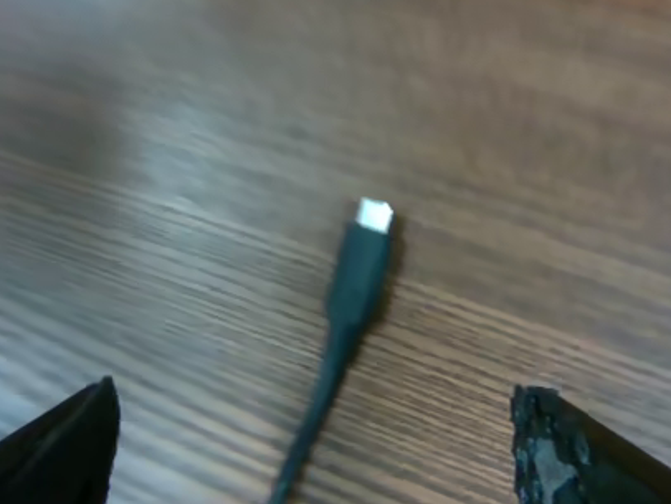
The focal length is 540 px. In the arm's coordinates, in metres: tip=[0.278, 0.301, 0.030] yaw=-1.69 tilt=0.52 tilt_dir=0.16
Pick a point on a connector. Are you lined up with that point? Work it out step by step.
Connector: pixel (372, 218)
Going straight down, the gripper lands at: (342, 368)
Error right in the picture ≈ 0.008 m
Error up in the picture ≈ 0.037 m
Picture right, in the arm's axes = (cos(yaw), sin(yaw)) = (cos(-1.69), sin(-1.69)) = (-0.119, -0.993)
Picture up, in the arm's axes = (-sin(yaw), cos(yaw)) = (0.993, -0.119)
Move = error right × picture right + error up × picture up = 0.008 × (-0.119, -0.993) + 0.037 × (0.993, -0.119) = (0.036, -0.012) m
Goal = tip + move = (0.278, 0.301) + (0.036, -0.012) = (0.314, 0.289) m
Distance to move = √(0.036² + (-0.012)²) = 0.038 m
Lined up (within 0.02 m)? 0.038 ≥ 0.02, so no
